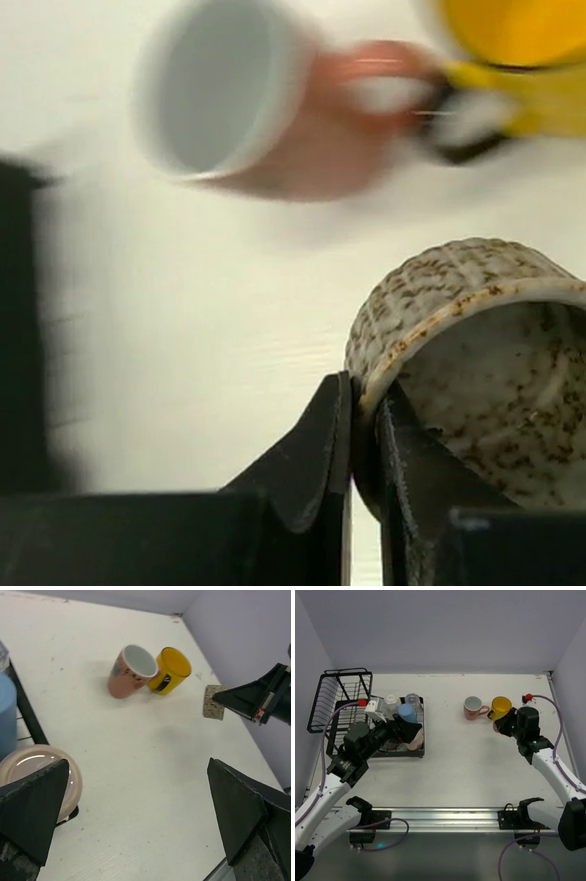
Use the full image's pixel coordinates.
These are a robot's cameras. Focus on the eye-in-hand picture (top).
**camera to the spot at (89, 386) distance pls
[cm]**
roughly 48.2 centimeters

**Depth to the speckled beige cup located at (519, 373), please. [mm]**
roughly 162 millimeters

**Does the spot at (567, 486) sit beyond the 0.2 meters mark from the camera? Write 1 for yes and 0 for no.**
0

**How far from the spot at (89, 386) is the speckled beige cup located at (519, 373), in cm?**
roughly 38.4 centimeters

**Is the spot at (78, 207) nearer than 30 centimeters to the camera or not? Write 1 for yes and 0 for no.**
0

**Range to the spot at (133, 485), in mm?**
roughly 439 millimeters

